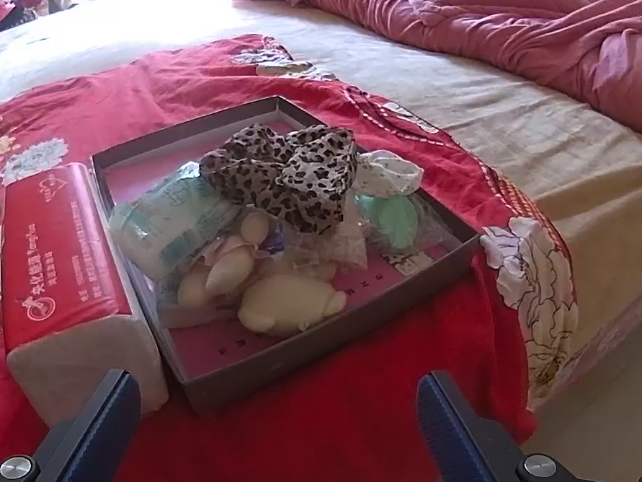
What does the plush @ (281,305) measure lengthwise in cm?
5.8
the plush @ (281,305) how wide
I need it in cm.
3.6
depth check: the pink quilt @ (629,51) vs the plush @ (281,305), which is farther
pink quilt
